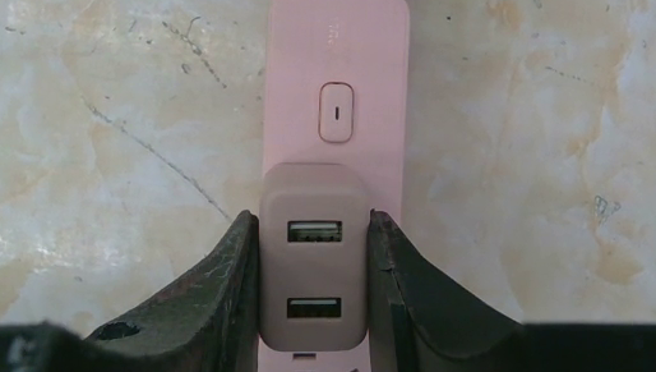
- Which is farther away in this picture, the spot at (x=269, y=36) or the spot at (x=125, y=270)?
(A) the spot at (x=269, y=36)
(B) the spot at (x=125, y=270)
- (B) the spot at (x=125, y=270)
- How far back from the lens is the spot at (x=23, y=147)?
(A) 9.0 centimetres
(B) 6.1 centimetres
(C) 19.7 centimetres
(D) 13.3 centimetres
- (C) 19.7 centimetres
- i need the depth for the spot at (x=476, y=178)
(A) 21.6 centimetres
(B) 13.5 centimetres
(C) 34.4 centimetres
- (A) 21.6 centimetres
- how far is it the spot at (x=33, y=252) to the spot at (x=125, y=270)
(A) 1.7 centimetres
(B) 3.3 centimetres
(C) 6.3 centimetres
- (B) 3.3 centimetres
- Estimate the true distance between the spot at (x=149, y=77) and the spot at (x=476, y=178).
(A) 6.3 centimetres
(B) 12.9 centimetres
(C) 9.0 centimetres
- (B) 12.9 centimetres
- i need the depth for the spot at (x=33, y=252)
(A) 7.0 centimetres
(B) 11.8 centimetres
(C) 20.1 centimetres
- (C) 20.1 centimetres
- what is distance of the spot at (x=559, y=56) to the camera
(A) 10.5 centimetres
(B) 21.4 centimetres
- (B) 21.4 centimetres
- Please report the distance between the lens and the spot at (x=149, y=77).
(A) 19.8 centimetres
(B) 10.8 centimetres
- (A) 19.8 centimetres
